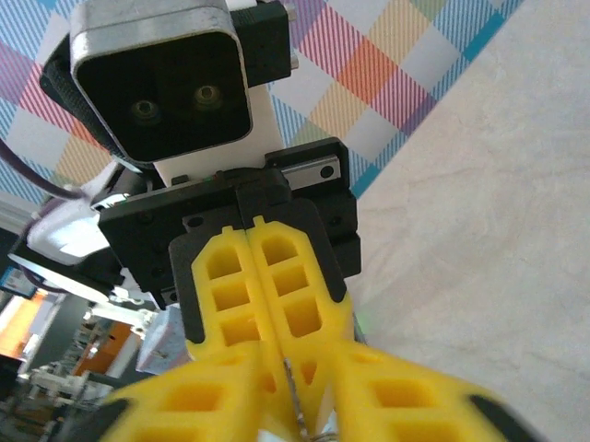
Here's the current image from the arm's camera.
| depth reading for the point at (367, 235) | 64 cm. |
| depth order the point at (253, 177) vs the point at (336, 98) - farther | The point at (336, 98). |
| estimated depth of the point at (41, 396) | 284 cm. |
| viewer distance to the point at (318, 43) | 63 cm. |
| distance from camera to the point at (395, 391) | 7 cm. |
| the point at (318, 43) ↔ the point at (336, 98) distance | 10 cm. |
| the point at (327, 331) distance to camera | 10 cm. |
